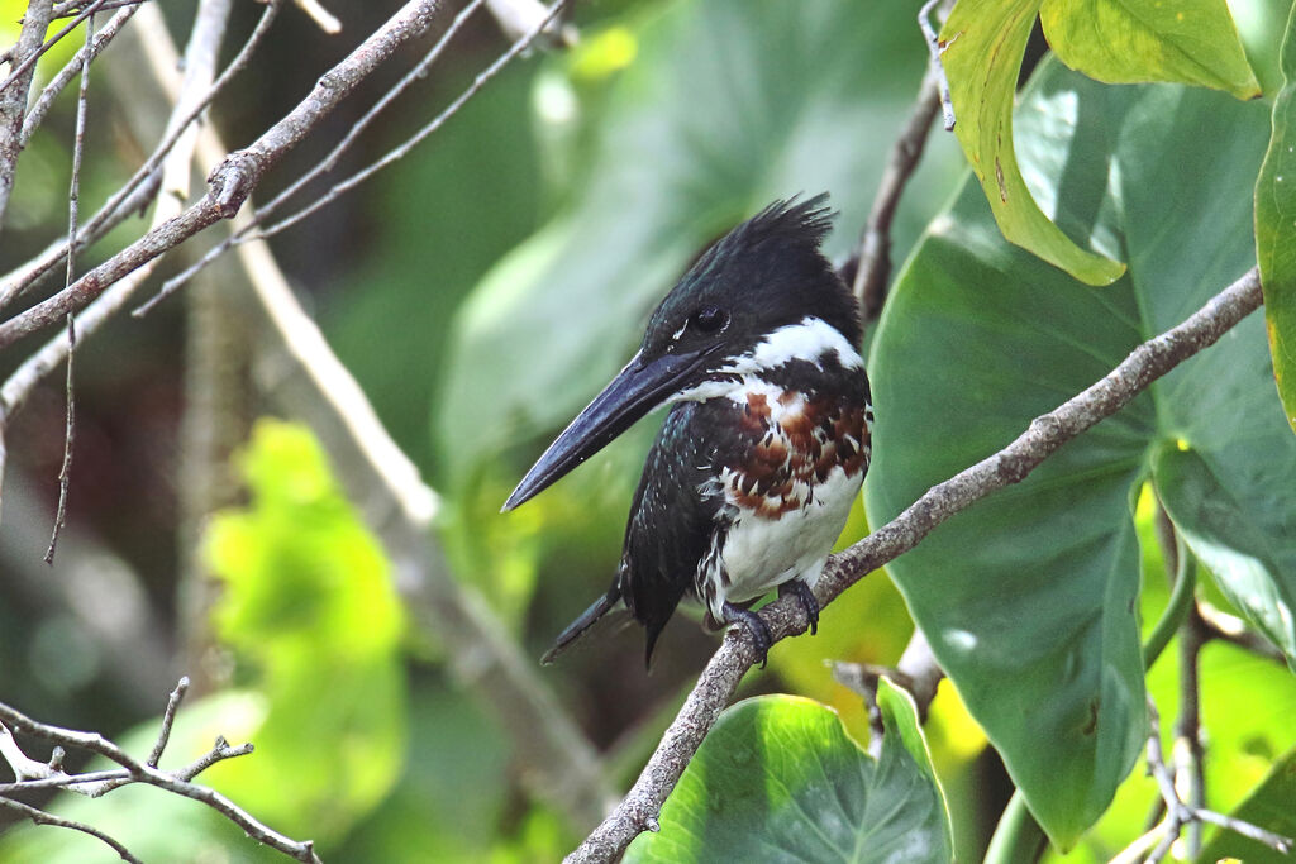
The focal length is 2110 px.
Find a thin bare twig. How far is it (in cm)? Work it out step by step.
Location: (68, 277)
Opposite edges: (53, 561), (93, 13)
Apparent size = √((93 − 53)² + (561 − 13)²) = 549 px
Physical size ≈ 14.2 cm
Depth = focal length × physical size / apparent size = 2110 × 14.2 / 549 = 54.6 cm
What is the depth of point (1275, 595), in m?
0.610
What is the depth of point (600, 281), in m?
0.907
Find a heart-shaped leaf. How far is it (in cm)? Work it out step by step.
Location: (1047, 348)
Opposite edges: (1040, 821), (1125, 90)
Apparent size = √((1125 − 1040)² + (821 − 90)²) = 736 px
Physical size ≈ 23.0 cm
Depth = focal length × physical size / apparent size = 2110 × 23.0 / 736 = 65.9 cm
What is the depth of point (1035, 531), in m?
0.661
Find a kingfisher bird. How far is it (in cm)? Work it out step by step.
Location: (733, 432)
Opposite edges: (651, 660), (810, 199)
Apparent size = √((810 − 651)² + (660 − 199)²) = 488 px
Physical size ≈ 15.5 cm
Depth = focal length × physical size / apparent size = 2110 × 15.5 / 488 = 67.0 cm
